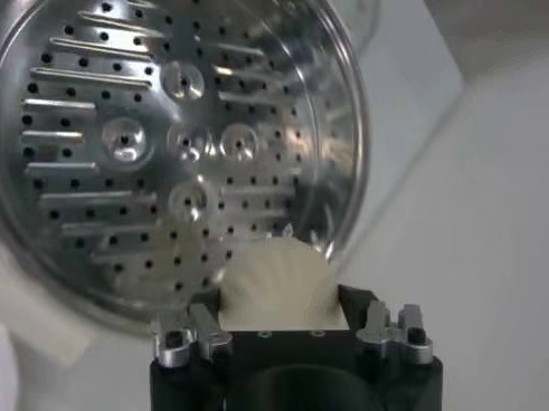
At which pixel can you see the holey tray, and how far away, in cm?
[162,168], 31.1 cm

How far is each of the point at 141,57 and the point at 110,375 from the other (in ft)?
1.153

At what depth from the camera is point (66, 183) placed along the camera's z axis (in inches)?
10.79

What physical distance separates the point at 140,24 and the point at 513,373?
616mm

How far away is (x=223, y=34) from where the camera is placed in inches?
13.26

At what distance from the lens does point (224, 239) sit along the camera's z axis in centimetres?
34.2

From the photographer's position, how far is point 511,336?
49.6 cm

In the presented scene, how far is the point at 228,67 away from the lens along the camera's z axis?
0.339 metres

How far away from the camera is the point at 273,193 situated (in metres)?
0.363

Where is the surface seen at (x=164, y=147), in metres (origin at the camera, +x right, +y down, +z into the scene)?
(-0.092, -0.048, 0.310)

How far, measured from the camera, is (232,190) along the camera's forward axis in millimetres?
342

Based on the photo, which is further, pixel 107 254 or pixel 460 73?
pixel 460 73

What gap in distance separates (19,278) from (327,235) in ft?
0.740

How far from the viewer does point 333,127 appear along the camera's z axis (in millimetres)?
351

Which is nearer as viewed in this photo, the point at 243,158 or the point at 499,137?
the point at 243,158

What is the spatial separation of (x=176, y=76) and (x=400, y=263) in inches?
14.80

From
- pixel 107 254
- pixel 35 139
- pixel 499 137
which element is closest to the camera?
pixel 35 139

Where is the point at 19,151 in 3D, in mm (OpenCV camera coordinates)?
(-180, -38, 257)
